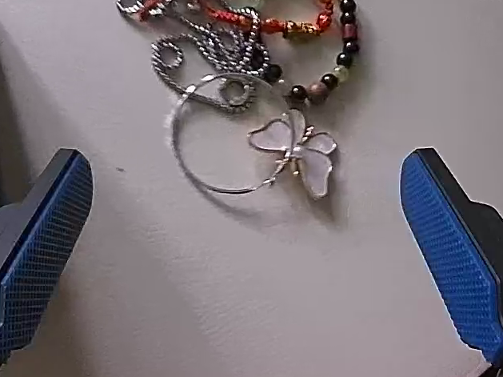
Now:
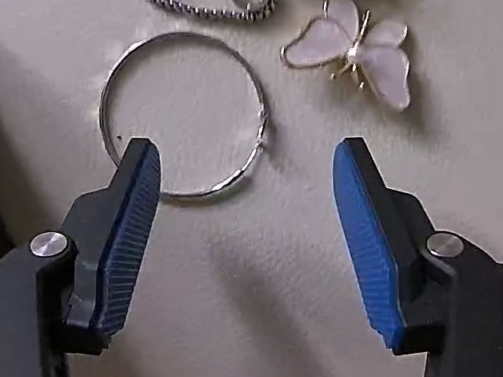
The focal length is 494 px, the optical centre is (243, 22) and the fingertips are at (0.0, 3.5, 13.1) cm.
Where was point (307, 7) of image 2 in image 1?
[271, 111]
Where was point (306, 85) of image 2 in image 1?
[259, 163]
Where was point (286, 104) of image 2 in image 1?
[241, 173]
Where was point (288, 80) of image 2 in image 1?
[247, 157]
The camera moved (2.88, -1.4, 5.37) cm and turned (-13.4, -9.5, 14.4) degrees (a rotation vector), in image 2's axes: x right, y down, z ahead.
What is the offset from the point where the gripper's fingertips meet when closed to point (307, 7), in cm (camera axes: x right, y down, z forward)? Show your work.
Match in image 1: (271, 111)
Lens distortion: small
Corrected for the turn = (271, 111) rotated by (13.4, 9.5, -14.4) degrees = (361, -24)
Parallax in x = 361 - 307 = 54 px
Pixels from centre = 361 - 243 = 118 px
Depth = (focal length * move right - pixels from centre * move ahead) / parallax = (494 * 2.88 - 118 * 5.37) / 54 = (1422.72 - 633.66) / 54 = 789.06 / 54 = 14.6 cm
Right of the camera = (x - centre x) * depth / focal length = (307 - 243) * 14.6 / 494 = 1.9 cm
Down from the camera = (y - centre y) * depth / focal length = (7 - 22) * 14.6 / 494 = -0.4 cm
From the fingertips = (right, down, depth) - fingertips = (1.9, -0.4, 14.6) - (0.0, 3.5, 13.1) = (1.9, -3.9, 1.5) cm
Would the fingertips close on that exact spot? no
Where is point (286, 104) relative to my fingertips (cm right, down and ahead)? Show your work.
Match in image 1: (241, 173)
Lens distortion: too large to triangulate
Depth by eye ≈ 14.4 cm
Right of the camera = (x - centre x) * depth / focal length = (286 - 243) * 14.4 / 494 = 1.3 cm
Down from the camera = (y - centre y) * depth / focal length = (104 - 22) * 14.4 / 494 = 2.4 cm
From the fingertips = (right, down, depth) - fingertips = (1.3, 2.4, 14.4) - (0.0, 3.5, 13.1) = (1.3, -1.1, 1.3) cm
Would the fingertips close on that exact spot? no
